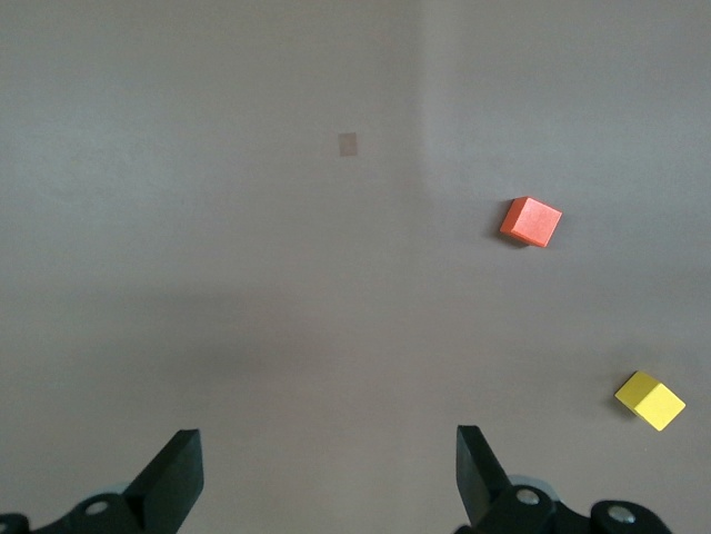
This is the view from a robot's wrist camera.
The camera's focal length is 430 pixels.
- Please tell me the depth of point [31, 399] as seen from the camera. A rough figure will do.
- Depth: 62 centimetres.
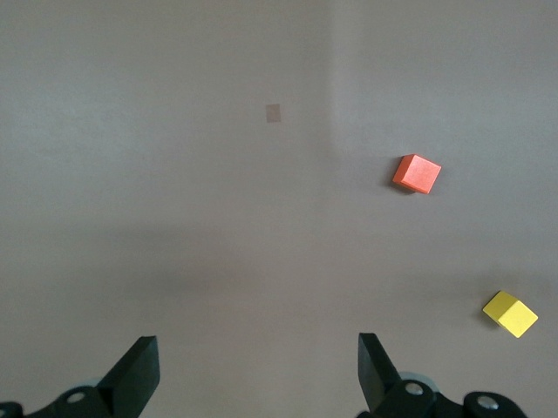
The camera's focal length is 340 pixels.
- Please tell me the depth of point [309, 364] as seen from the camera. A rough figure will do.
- Depth: 63 centimetres.
